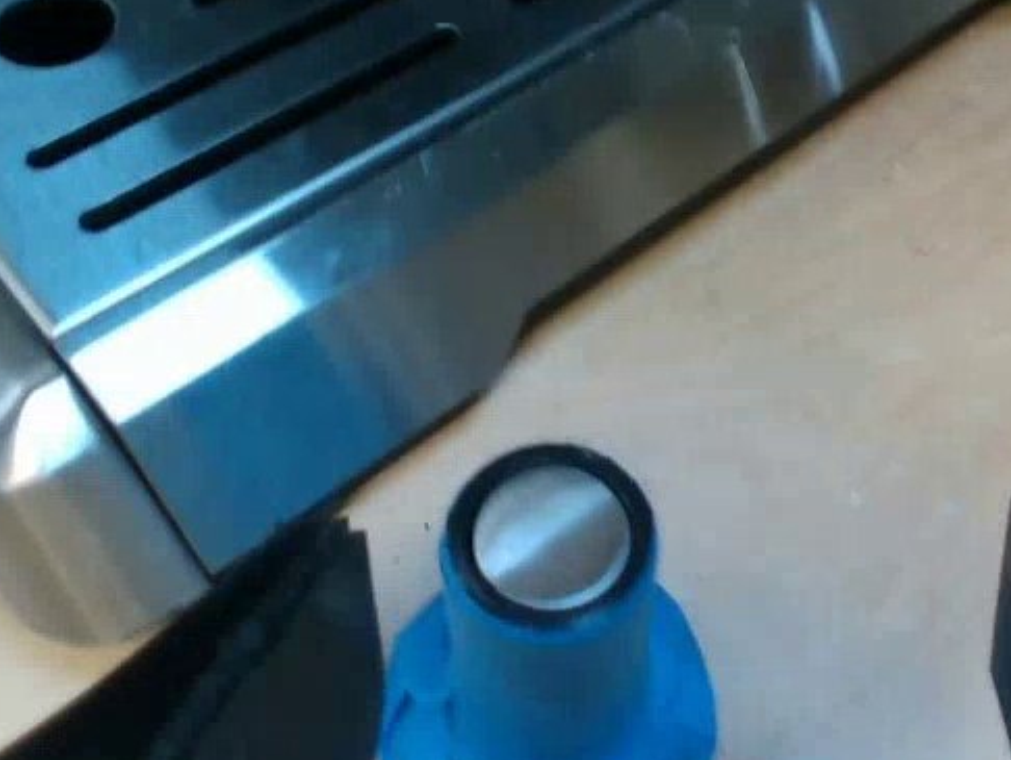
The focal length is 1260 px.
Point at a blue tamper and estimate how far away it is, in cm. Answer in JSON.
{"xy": [552, 673], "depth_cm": 14.4}
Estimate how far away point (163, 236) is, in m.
0.181
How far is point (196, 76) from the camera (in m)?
0.201
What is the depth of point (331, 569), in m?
0.105
